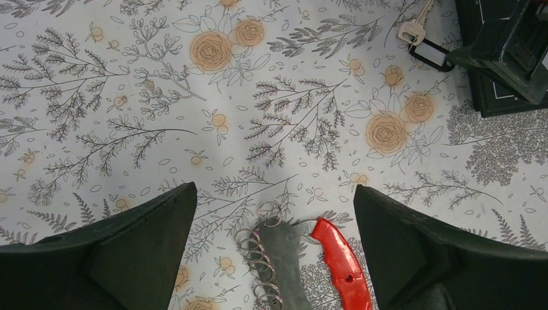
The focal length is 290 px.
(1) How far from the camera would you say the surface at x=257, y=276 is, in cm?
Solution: 26.1
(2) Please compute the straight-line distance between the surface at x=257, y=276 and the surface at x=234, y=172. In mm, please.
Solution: 97
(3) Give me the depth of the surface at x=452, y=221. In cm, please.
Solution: 26.7
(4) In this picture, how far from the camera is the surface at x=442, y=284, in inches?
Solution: 2.8
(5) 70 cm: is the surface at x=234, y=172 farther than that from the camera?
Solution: nope
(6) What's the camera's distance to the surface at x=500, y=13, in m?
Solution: 0.256
